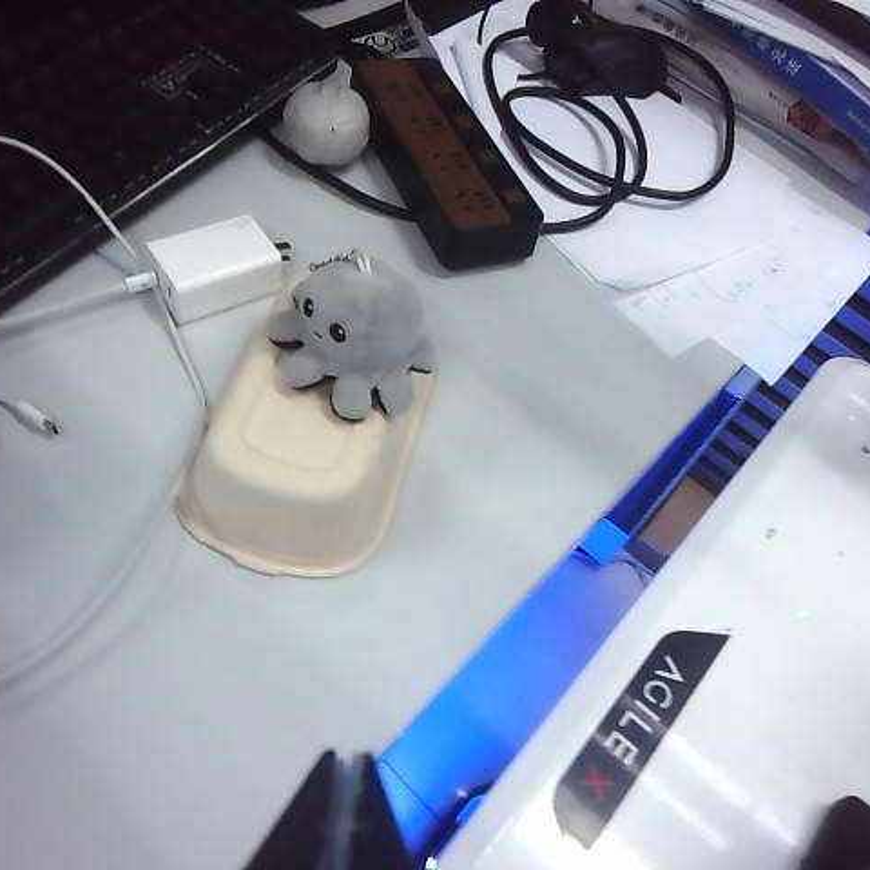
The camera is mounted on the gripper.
Looking at the power strip, how wide is it, in cm?
about 7.7 cm
Camera-to-power strip range, in cm?
about 53.8 cm
